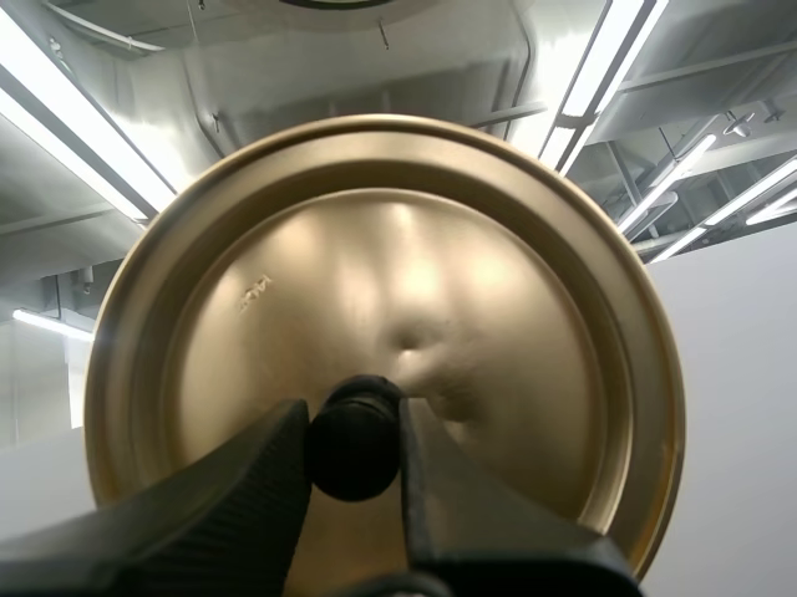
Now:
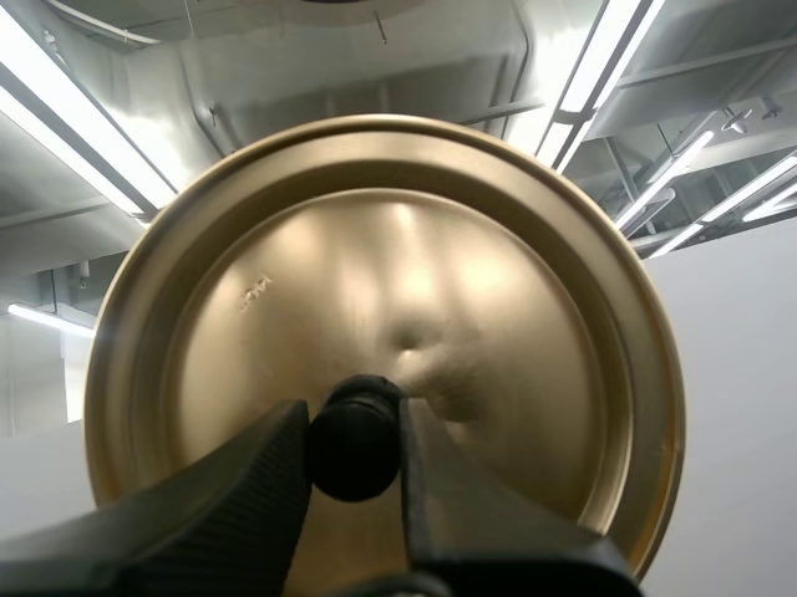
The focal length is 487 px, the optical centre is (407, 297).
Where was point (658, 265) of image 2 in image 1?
[660, 269]
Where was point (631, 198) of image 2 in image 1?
[634, 202]
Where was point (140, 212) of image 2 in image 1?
[143, 217]
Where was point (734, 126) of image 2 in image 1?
[736, 129]
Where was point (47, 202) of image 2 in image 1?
[51, 208]
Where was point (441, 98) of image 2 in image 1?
[443, 103]
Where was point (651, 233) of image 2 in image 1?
[654, 236]
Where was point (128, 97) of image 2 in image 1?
[133, 104]
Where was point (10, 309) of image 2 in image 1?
[15, 314]
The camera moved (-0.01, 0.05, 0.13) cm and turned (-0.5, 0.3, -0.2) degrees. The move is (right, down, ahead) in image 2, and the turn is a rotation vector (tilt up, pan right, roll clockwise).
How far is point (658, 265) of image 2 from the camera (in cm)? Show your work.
Match in image 1: (660, 269)
Lens distortion: small
Corrected for the turn = (660, 269) rotated by (0.5, -0.3, 0.2) degrees = (657, 266)
Shift in x = 657 - 658 = -1 px, too small to triangulate
Depth by eye ~ 54.6 cm
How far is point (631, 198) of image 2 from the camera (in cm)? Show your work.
Match in image 1: (634, 202)
Lens distortion: small
Corrected for the turn = (634, 202) rotated by (0.5, -0.3, 0.2) degrees = (632, 199)
Shift in x = 632 - 631 = 1 px, too small to triangulate
Depth by eye ~ 427.2 cm
